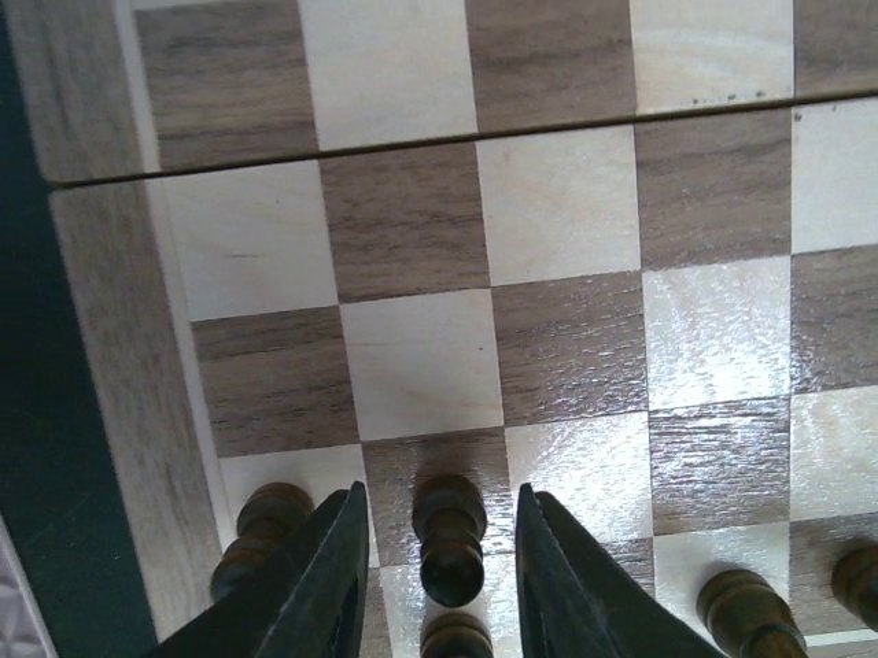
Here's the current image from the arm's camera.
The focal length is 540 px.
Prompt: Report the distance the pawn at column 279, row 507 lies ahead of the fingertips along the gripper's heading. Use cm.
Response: 1.0 centimeters

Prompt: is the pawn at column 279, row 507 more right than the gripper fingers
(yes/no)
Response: no

